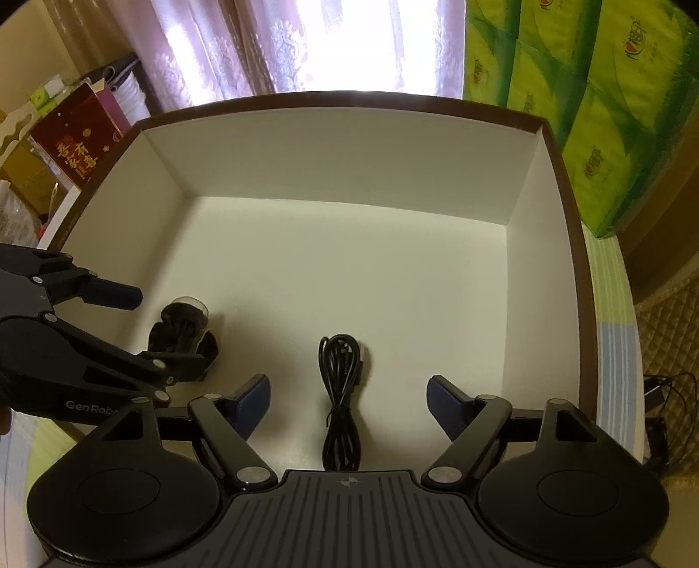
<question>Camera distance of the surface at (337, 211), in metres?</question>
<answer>0.290 metres</answer>
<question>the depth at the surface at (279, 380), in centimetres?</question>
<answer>23.1 centimetres</answer>
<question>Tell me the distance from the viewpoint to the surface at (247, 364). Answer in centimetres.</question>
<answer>23.9 centimetres</answer>
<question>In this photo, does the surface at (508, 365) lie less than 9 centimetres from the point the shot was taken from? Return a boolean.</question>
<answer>false</answer>
